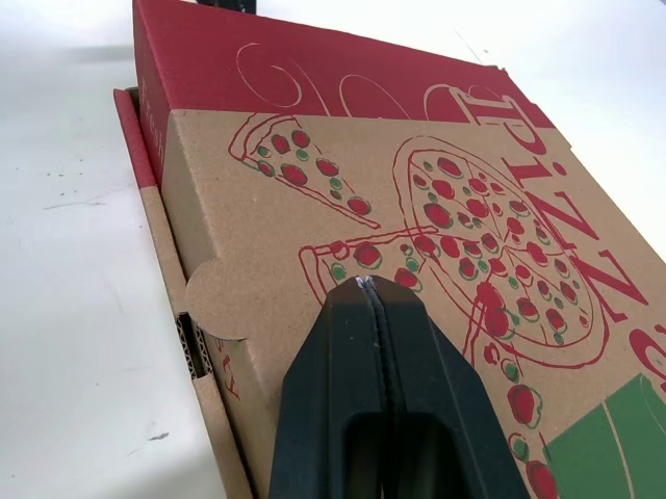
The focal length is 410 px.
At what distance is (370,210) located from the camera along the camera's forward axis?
0.126 m

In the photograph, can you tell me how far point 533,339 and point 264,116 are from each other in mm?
108

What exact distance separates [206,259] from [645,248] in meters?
0.202

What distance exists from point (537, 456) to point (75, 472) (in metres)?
0.142

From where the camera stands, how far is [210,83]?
4.85 inches

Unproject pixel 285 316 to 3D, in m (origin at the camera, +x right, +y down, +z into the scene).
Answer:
(-0.012, 0.016, 0.096)

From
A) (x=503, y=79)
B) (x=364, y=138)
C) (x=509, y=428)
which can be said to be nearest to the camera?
(x=509, y=428)

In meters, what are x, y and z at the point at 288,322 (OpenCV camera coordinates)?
(-0.011, 0.017, 0.095)

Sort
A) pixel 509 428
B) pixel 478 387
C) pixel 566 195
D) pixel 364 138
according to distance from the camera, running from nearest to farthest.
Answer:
pixel 478 387 < pixel 509 428 < pixel 364 138 < pixel 566 195

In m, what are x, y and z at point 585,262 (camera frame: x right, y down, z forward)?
(0.101, 0.005, 0.163)

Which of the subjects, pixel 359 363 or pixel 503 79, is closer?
pixel 359 363

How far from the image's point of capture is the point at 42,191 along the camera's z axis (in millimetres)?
176

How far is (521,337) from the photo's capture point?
0.125m

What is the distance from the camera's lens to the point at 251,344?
90mm

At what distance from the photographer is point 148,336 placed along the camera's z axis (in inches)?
6.28

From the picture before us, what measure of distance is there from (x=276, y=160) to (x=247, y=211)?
0.021 metres

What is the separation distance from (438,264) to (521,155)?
0.309ft

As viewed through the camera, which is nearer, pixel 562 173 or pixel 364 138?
pixel 364 138

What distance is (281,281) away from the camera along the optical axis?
101mm

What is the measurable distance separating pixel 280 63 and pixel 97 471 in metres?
0.152

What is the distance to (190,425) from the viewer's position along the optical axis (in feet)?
0.488

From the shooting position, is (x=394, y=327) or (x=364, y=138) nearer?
(x=394, y=327)

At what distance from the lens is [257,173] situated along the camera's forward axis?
115mm
